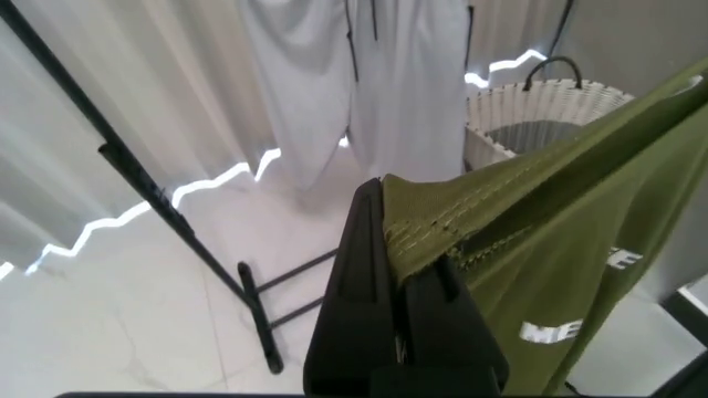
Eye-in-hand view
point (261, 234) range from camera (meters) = 1.361
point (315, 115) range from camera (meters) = 0.803
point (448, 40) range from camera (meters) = 0.567
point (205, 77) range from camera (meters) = 1.240
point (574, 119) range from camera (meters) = 1.056
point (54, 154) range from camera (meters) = 1.191
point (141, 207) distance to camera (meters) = 1.467
